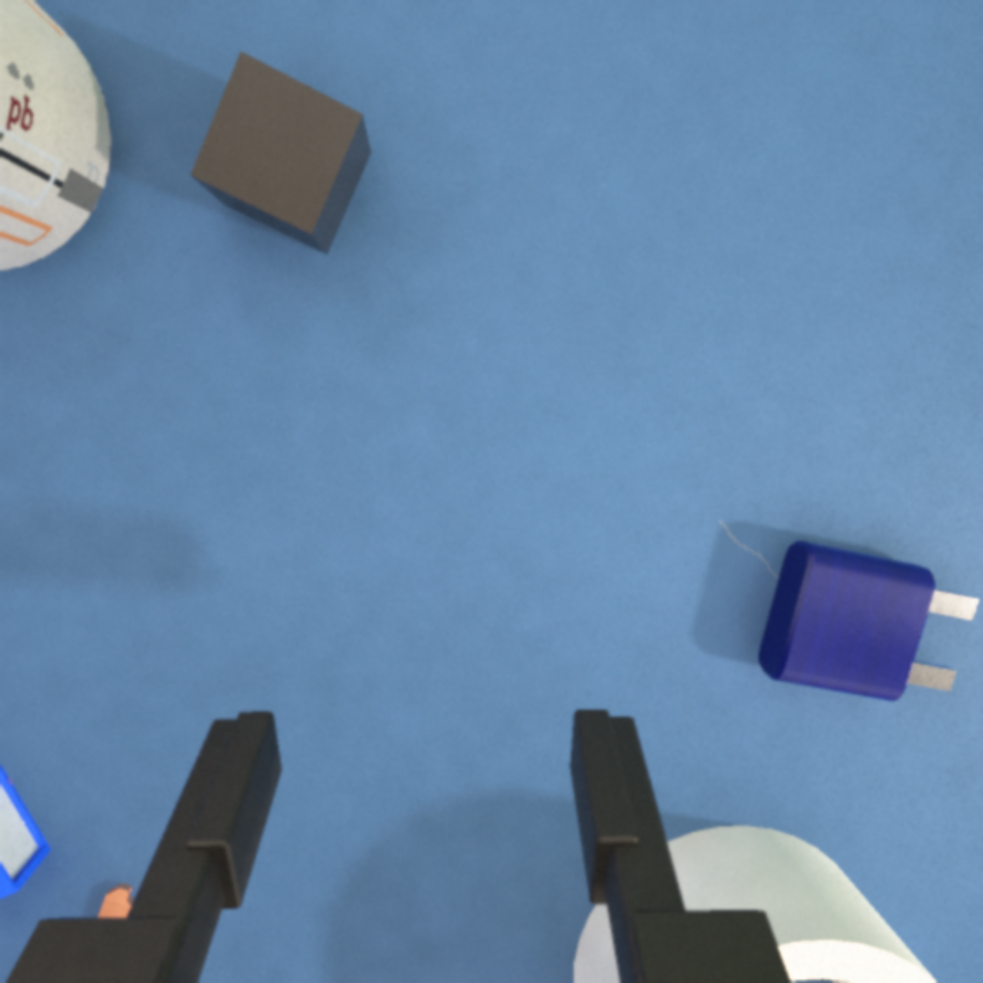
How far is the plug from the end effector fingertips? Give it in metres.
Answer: approximately 0.127 metres
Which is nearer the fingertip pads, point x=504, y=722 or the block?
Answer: point x=504, y=722
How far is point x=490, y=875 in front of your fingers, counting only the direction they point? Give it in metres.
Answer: approximately 0.036 metres
